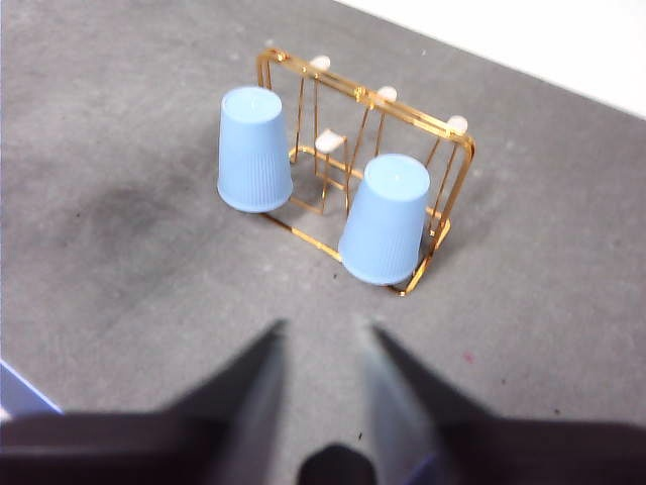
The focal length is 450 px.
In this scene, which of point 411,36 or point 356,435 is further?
point 411,36

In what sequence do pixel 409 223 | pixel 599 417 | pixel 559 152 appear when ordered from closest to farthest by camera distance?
1. pixel 409 223
2. pixel 599 417
3. pixel 559 152

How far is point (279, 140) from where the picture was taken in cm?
41.8

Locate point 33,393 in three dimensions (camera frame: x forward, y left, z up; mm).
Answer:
(397, 259, -133)

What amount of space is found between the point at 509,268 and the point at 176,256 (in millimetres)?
369

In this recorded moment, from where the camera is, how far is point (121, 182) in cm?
54.6

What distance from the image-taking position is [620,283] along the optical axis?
0.512 meters

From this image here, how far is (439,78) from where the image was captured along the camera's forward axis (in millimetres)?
718

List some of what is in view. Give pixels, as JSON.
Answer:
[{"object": "rack", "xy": [449, 152]}]

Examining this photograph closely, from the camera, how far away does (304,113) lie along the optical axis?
25.52 inches

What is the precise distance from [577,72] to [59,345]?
0.782 metres

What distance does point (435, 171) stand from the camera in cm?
59.9

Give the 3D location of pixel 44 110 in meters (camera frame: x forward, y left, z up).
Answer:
(0.609, 0.381, 0.174)

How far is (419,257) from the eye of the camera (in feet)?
1.688

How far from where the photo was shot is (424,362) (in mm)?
443

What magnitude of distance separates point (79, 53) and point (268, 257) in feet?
1.544

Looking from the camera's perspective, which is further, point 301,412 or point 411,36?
point 411,36

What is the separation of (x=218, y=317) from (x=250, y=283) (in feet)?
0.161
